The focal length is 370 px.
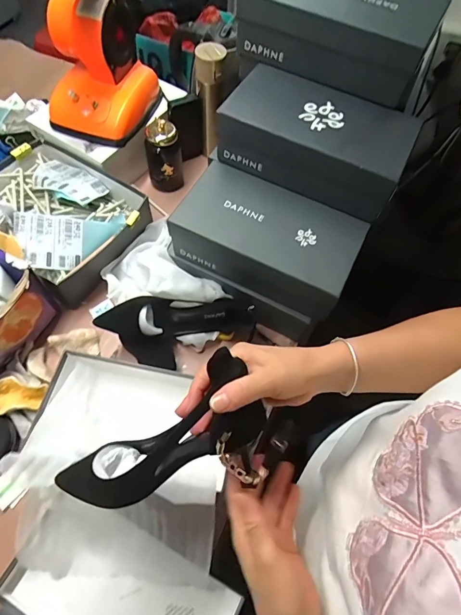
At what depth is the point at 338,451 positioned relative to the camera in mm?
472

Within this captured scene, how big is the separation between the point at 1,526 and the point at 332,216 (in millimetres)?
707

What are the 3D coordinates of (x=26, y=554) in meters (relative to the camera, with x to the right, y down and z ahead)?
(-0.285, 0.345, 0.515)

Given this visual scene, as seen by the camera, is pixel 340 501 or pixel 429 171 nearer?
pixel 340 501

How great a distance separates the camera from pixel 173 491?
0.478 m

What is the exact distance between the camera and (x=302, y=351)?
0.353 meters

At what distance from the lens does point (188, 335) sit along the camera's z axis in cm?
67.8

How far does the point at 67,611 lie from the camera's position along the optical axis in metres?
0.509

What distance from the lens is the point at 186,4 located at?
95.4 cm

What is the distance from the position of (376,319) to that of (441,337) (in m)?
0.612

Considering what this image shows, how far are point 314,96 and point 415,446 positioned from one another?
1.820ft

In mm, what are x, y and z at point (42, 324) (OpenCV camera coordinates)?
(-345, 31, 674)

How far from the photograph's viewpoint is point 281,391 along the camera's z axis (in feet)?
1.075

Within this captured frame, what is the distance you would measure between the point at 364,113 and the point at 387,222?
342 mm

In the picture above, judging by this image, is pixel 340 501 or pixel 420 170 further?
pixel 420 170

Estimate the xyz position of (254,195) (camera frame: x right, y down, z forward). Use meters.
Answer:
(0.040, -0.187, 0.616)

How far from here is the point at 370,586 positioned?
257 millimetres

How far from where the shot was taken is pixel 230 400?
312 millimetres

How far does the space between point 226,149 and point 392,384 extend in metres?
0.462

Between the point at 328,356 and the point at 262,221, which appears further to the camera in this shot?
the point at 262,221

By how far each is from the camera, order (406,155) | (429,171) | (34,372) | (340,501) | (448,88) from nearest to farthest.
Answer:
(340,501) < (406,155) < (34,372) < (448,88) < (429,171)

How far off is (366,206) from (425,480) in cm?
43.6

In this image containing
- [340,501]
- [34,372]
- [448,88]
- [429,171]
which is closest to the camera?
[340,501]
